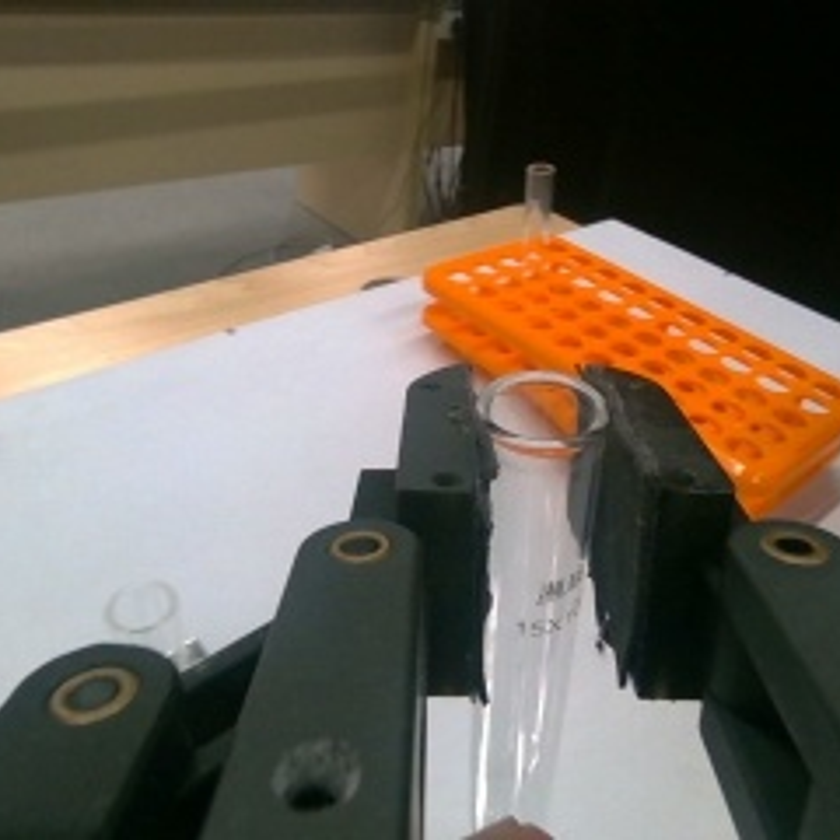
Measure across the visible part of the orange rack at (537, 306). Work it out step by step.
Physical size: about 24.5 cm
Edges: (448, 263), (823, 461)
Apparent size = sqrt((823 - 448)^2 + (461 - 263)^2) = 424 px
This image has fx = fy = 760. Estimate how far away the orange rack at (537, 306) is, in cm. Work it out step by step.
Distance from the camera = focal length * physical size / apparent size = 760 * 24.5 / 424 = 43.9 cm
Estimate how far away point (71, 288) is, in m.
1.76
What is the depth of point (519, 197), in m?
1.55
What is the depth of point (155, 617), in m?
0.30
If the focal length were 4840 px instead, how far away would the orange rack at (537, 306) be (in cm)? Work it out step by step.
Distance from the camera = focal length * physical size / apparent size = 4840 * 24.5 / 424 = 279.7 cm
